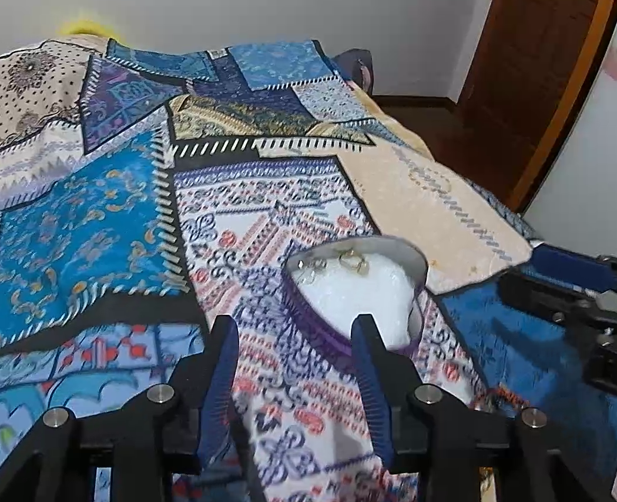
The patchwork bedspread near column 89, row 230 and the purple heart-shaped jewelry box near column 358, row 294 sit about 205mm from each other.
Pixel column 158, row 22 and the wooden door near column 547, row 1 sit about 1857mm from each other.
Pixel column 344, row 429 and pixel column 552, row 159 sit about 1285mm from each other.
Pixel column 136, row 486 and pixel column 268, row 19 sit about 1623mm from each other.
Pixel column 128, row 395 and pixel column 576, row 308 sit about 209mm from each other.
Ranking pixel column 136, row 486 and the patchwork bedspread near column 89, row 230 by depth, the farther comes out as the patchwork bedspread near column 89, row 230.
In camera coordinates, the wooden door near column 547, row 1 has a depth of 1195mm.
